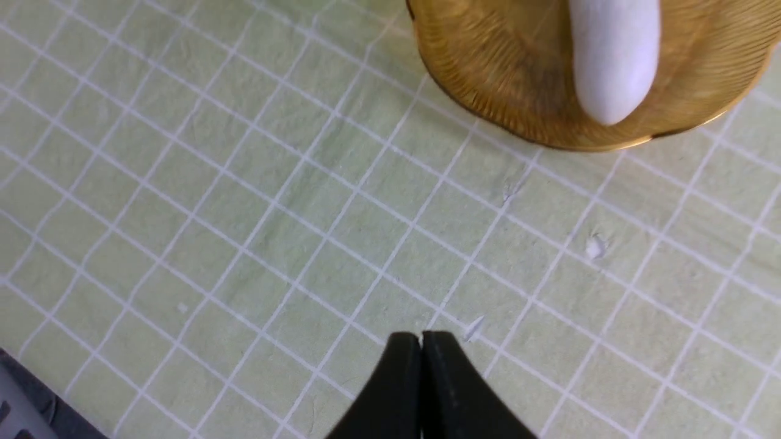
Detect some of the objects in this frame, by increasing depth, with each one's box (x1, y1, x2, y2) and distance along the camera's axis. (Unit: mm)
1. white eggplant: [569, 0, 661, 126], 339 mm
2. golden bowl: [407, 0, 781, 152], 398 mm

